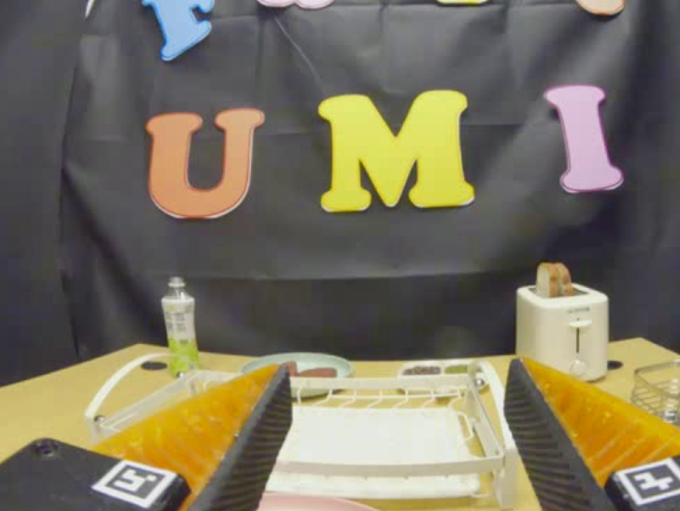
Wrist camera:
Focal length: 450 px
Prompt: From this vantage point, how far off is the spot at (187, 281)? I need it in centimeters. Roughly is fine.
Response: 104 centimeters.

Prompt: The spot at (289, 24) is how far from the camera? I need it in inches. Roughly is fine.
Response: 40 inches.

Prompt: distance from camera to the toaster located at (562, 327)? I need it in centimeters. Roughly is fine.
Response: 63 centimeters.

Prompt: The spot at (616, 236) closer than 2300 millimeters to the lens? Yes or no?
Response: Yes.

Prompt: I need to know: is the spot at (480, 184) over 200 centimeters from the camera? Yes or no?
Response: No.

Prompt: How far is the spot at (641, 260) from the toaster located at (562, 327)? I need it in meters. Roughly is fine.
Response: 0.51 meters.

